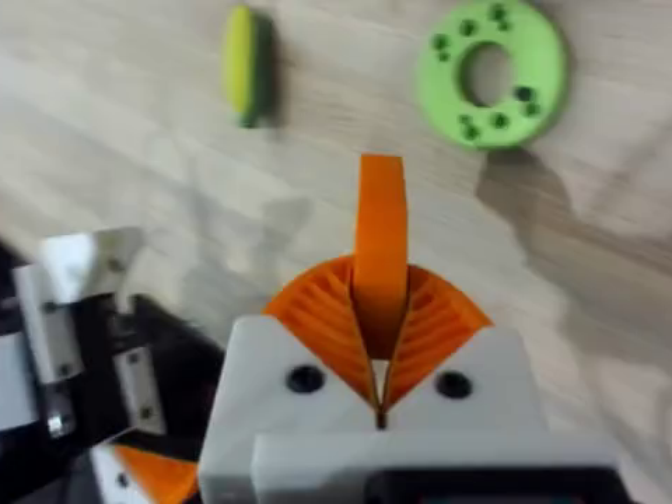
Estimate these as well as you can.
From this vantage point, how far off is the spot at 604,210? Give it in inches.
11.4 inches.

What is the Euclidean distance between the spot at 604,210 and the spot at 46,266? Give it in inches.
13.1 inches.

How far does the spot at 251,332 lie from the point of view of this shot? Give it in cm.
14.8 centimetres.

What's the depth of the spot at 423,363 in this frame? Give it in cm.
13.8 centimetres.

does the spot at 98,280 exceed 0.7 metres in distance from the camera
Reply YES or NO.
NO.

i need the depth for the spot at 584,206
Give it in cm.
29.5 centimetres.

